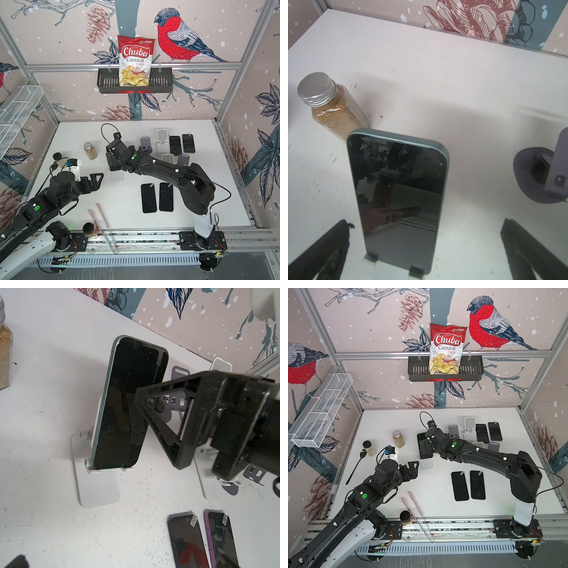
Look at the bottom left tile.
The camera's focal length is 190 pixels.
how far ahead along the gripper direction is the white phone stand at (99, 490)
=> Still 17.9 centimeters.
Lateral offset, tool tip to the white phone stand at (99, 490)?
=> Should be 2.9 centimeters to the left.
